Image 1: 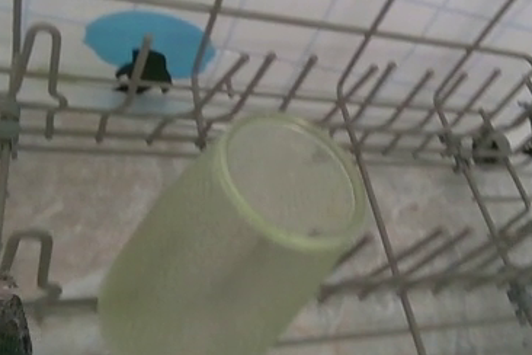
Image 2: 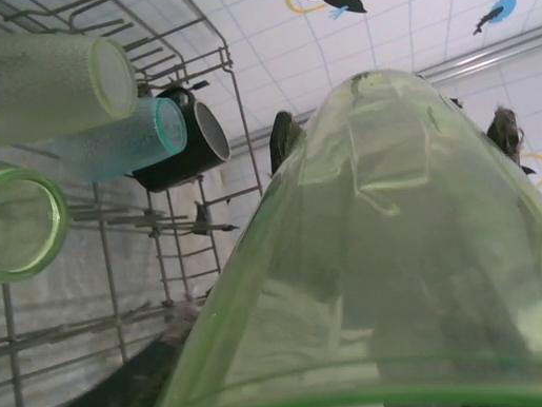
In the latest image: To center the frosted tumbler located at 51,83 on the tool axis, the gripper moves 173 mm left and 14 mm up.
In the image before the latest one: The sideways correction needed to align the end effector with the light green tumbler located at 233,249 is 22 mm left.
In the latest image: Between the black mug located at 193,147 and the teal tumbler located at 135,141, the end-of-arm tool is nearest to the teal tumbler.
